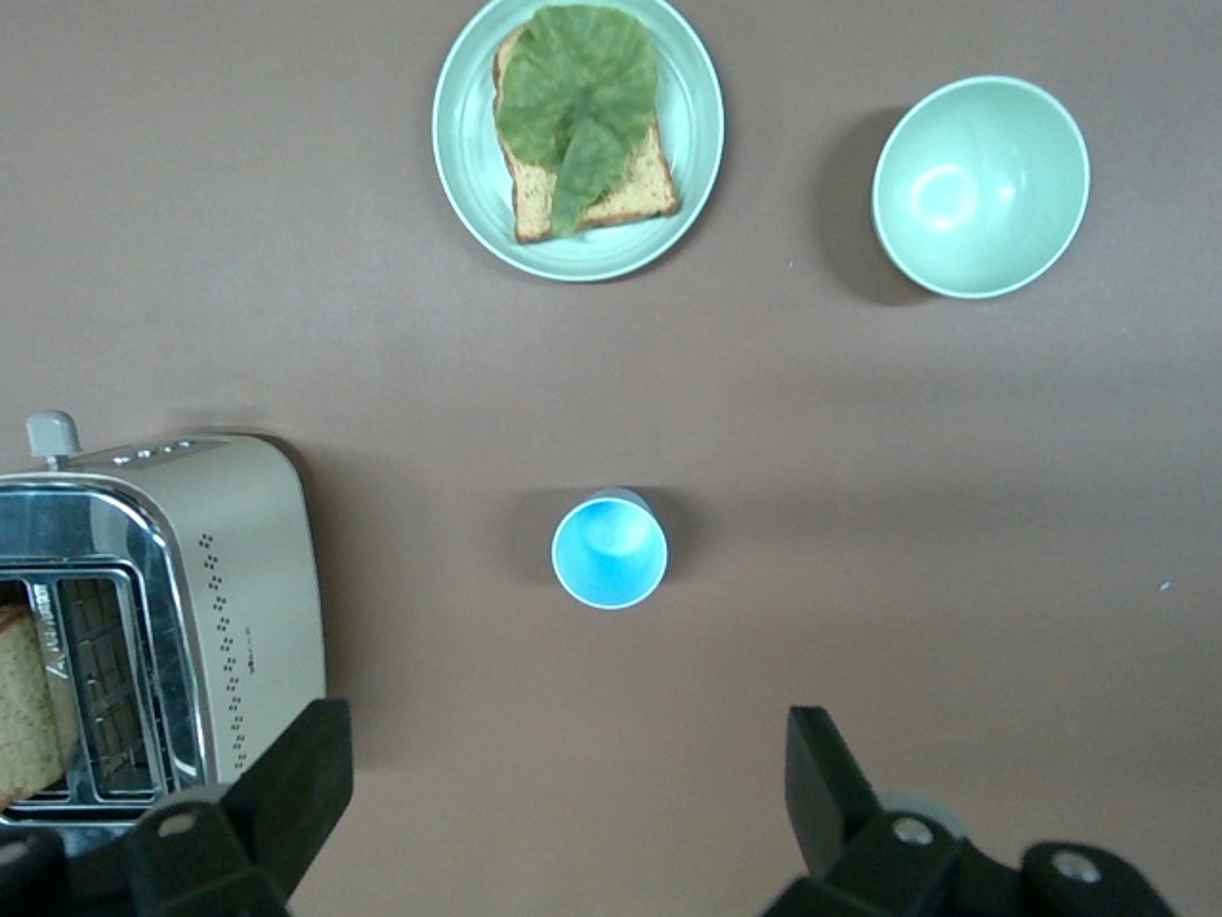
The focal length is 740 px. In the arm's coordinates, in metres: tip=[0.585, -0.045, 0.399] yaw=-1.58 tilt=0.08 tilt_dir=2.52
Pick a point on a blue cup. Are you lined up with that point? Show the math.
Blue cup: at (608, 545)
Going straight down, the gripper lands at: (628, 465)
Error right in the image ≈ -0.016 m
Error up in the image ≈ -0.059 m
Image right, in the arm's axes = (cos(yaw), sin(yaw)) = (cos(-1.58), sin(-1.58)) = (-0.009, -1.000)
Image up, in the arm's axes = (-sin(yaw), cos(yaw)) = (1.000, -0.009)
Move = error right × image right + error up × image up = -0.016 × (-0.009, -1.000) + (-0.059) × (1.000, -0.009) = (-0.059, 0.017) m
Goal = tip + move = (0.585, -0.045) + (-0.059, 0.017) = (0.526, -0.028) m
Distance to move = √((-0.059)² + 0.017²) = 0.061 m
Lined up (within 0.02 m)? 0.061 ≥ 0.02, so no
